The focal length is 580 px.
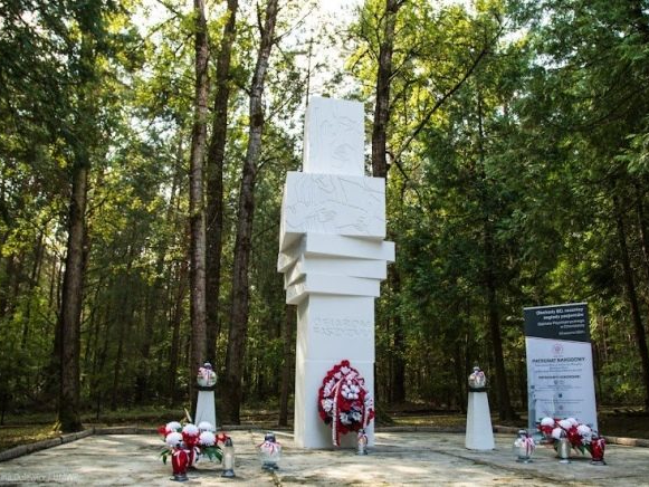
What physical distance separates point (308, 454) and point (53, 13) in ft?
21.4

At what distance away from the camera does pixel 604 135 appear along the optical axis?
37.2 ft

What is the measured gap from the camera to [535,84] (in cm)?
1111

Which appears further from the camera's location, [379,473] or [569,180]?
[569,180]

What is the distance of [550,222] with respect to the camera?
1102cm

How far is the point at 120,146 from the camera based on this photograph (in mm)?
13722

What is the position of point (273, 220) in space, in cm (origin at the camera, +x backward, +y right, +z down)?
(-2245, -198, -88)

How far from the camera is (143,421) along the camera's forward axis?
16266 mm

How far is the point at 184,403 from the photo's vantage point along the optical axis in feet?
79.9

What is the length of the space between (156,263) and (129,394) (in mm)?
11716

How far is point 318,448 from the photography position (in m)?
7.86

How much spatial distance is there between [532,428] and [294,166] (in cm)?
1036

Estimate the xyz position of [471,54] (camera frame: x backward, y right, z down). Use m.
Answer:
(-15.93, 4.02, -5.16)

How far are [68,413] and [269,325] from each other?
1634 cm

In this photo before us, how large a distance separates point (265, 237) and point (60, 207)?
895 centimetres

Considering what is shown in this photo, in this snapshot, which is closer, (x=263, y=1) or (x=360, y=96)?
(x=263, y=1)

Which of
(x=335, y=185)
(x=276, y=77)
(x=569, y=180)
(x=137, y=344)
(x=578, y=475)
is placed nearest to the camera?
(x=578, y=475)

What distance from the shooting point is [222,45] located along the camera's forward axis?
1335cm

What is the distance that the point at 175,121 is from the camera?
13115mm

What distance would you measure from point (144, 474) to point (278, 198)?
17.7 meters

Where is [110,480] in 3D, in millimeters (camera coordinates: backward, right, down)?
(-5082, -1881, 2082)

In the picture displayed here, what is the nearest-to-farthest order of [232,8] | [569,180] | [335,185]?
[335,185], [569,180], [232,8]

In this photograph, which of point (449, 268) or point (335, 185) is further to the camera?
point (449, 268)
